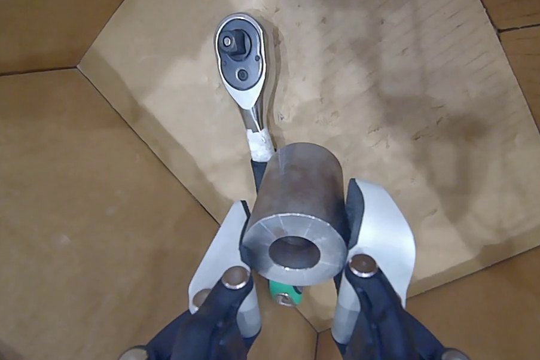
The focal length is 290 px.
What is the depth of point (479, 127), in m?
0.172
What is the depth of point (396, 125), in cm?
17.9
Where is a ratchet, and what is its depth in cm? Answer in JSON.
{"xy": [240, 60], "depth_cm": 15.4}
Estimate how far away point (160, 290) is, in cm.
16.2
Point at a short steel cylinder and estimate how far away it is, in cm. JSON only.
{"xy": [300, 174], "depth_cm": 11.1}
